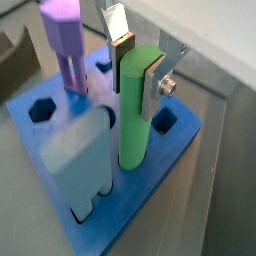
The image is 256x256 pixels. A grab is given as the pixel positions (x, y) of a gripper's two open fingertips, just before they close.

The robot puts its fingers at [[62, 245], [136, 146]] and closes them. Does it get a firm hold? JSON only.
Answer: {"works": false, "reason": "slips"}

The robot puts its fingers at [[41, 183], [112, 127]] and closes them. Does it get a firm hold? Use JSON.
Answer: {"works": true}

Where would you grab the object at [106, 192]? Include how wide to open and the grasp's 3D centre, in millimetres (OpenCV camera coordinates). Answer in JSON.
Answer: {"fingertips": [[44, 196], [116, 129]], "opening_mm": 76, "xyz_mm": [-36, 20, 139]}

